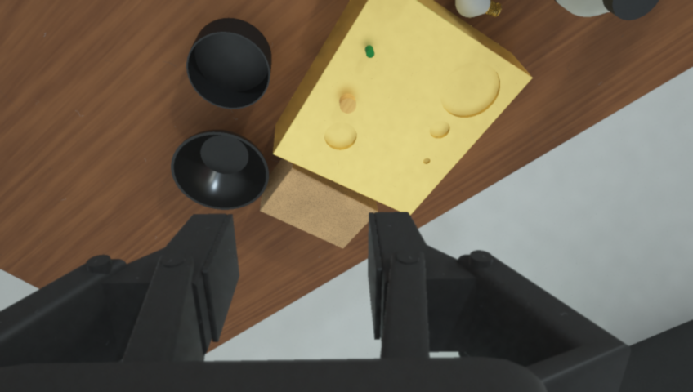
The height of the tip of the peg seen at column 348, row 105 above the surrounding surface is 0.9 centimeters.
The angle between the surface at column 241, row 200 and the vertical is 20°.
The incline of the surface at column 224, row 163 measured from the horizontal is 0°.
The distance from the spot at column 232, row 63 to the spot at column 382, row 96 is 14.8 centimeters.
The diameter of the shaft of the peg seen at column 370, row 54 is 0.7 centimeters.
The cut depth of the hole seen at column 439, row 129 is 0.4 centimeters.
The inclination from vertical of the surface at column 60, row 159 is 90°.
